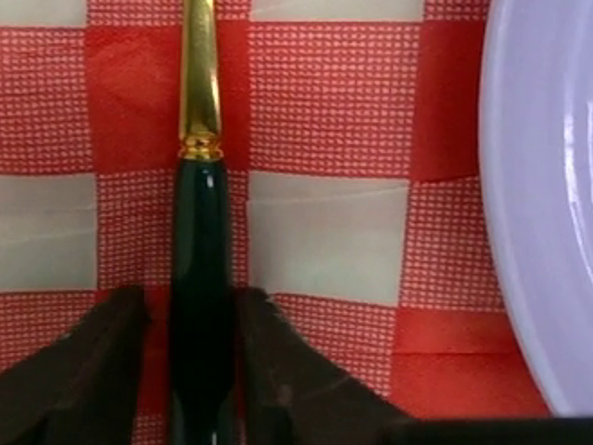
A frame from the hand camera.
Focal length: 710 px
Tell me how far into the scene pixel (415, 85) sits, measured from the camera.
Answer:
13.5 cm
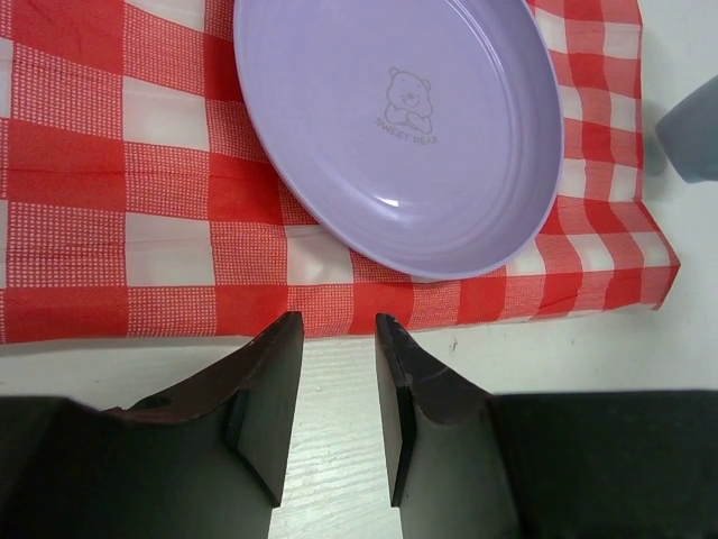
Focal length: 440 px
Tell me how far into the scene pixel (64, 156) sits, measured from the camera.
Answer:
14.5 cm
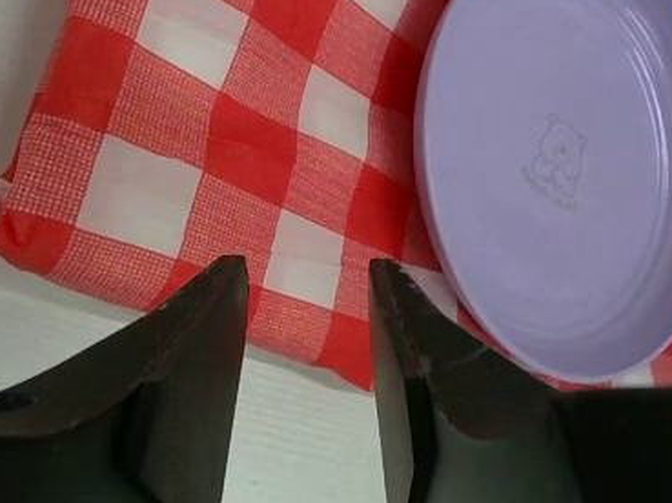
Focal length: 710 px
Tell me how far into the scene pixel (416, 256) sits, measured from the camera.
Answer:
27.9 cm
